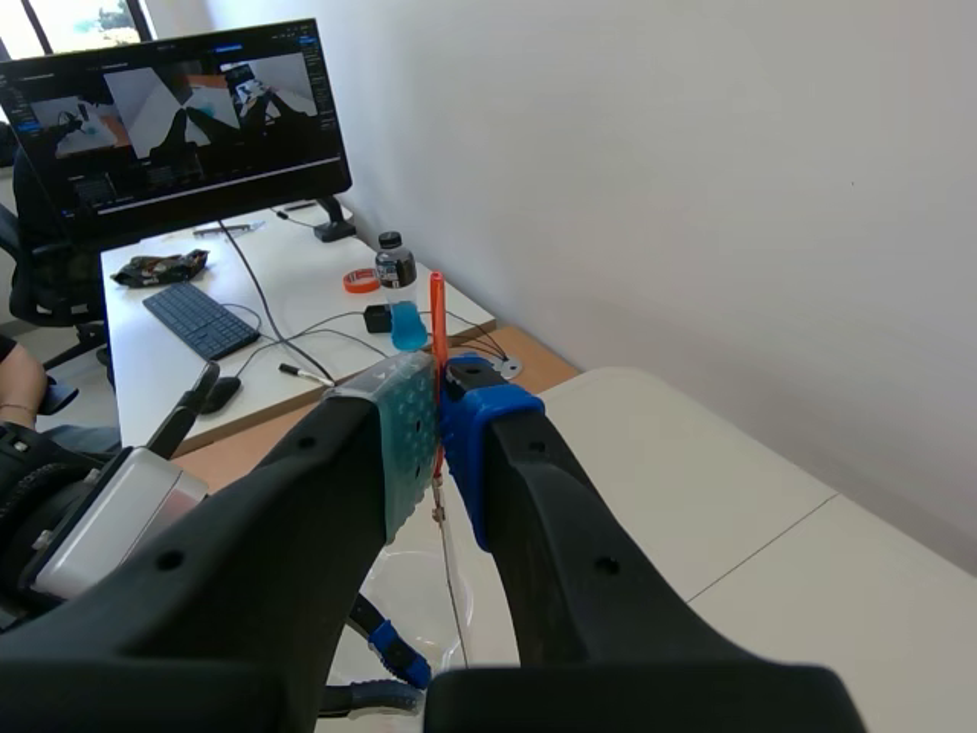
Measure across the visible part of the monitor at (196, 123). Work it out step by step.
Actual size ~ 60.4 cm
Opposite edges: (30, 160), (329, 94)
Size in the image = sqrt((329 - 30)**2 + (160 - 94)**2) = 306 px
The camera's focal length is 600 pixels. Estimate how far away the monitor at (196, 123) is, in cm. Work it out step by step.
Distance from the camera = focal length * actual size / size in the image = 600 * 60.4 / 306 = 118.4 cm
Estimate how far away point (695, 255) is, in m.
0.75
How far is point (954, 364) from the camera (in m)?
0.53
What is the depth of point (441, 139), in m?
1.19
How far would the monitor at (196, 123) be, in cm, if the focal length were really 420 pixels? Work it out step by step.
Distance from the camera = focal length * actual size / size in the image = 420 * 60.4 / 306 = 82.9 cm
